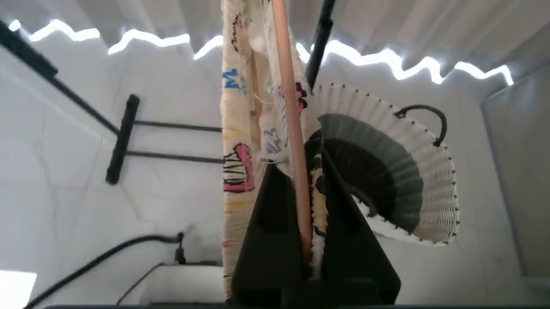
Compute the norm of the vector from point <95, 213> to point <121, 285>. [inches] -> 11.6 inches
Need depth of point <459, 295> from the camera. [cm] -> 107.6 centimeters
